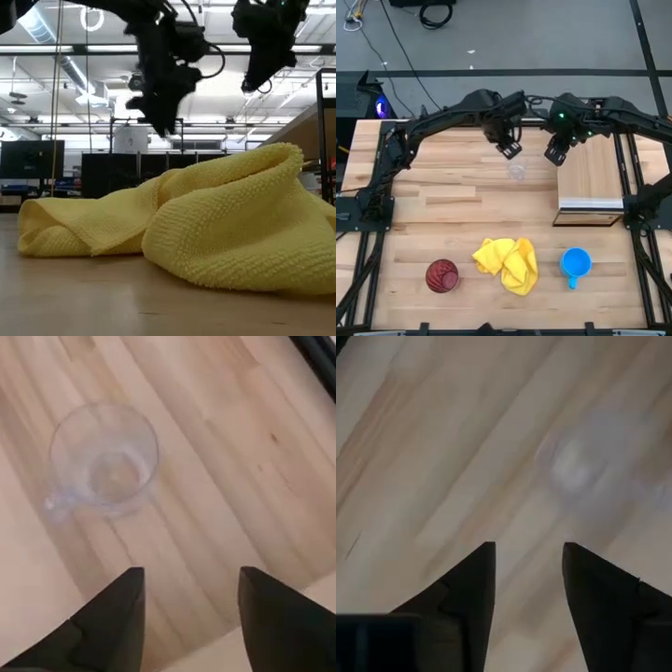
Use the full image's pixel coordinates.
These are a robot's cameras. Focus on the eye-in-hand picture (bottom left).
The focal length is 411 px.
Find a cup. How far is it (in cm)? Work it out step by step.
Position in the image: (104, 462)
Opposite edges: (101, 402), (101, 512)
Size in pixels = 512 - 402 = 110 px
Actual size: about 9.9 cm
Depth = focal length * actual size / size in pixels = 411 * 9.9 / 110 = 37.0 cm
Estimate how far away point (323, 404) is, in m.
0.36
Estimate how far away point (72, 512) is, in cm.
35.0
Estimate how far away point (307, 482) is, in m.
0.35
